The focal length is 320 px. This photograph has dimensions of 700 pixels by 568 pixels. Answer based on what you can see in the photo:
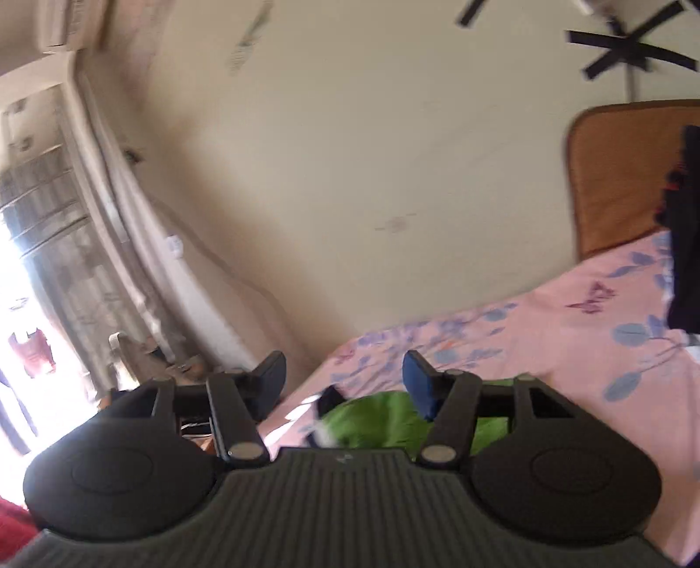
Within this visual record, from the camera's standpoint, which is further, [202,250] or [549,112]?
[202,250]

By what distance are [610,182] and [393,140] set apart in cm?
36.3

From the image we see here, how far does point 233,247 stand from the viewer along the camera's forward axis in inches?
38.52

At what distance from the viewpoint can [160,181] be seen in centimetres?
88.0

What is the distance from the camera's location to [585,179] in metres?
0.360

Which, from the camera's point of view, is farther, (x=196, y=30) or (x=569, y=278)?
(x=196, y=30)

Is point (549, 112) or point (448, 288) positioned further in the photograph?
point (448, 288)

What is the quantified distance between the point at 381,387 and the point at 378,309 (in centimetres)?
23.9

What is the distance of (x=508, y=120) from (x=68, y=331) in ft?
7.381

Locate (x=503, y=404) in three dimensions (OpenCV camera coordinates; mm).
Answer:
(44, 36, 79)

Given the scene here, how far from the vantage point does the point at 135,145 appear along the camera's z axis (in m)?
0.862

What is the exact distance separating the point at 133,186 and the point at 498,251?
0.987 metres

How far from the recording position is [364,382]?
0.618 m

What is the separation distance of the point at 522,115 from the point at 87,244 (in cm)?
235.6

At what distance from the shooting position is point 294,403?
2.440 ft

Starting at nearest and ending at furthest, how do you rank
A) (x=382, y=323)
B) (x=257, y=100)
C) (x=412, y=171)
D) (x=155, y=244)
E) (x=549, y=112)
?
(x=549, y=112), (x=412, y=171), (x=257, y=100), (x=382, y=323), (x=155, y=244)

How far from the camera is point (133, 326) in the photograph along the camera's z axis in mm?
1671

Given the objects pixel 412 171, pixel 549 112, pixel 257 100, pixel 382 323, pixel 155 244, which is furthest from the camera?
pixel 155 244

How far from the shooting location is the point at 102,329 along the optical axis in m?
1.574

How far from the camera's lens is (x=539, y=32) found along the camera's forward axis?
0.294 m

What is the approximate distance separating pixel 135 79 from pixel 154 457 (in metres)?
1.356

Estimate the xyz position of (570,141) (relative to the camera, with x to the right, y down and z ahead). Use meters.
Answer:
(0.318, -0.192, 0.351)

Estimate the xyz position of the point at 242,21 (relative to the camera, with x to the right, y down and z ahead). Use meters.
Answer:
(-0.229, -0.569, 0.531)
